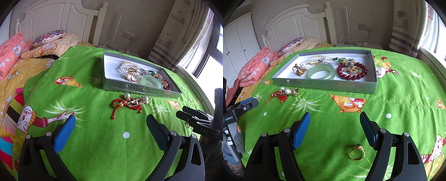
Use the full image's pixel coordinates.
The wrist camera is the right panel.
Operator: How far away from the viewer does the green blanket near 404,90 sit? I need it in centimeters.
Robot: 15.2 centimeters
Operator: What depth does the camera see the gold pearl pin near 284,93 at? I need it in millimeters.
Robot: 192 millimeters
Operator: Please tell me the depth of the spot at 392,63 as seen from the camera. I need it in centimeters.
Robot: 23.3 centimeters
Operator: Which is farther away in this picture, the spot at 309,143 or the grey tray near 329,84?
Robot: The grey tray near 329,84
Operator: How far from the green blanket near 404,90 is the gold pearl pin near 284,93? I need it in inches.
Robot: 11.5 inches
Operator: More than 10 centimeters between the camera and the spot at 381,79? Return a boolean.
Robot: True
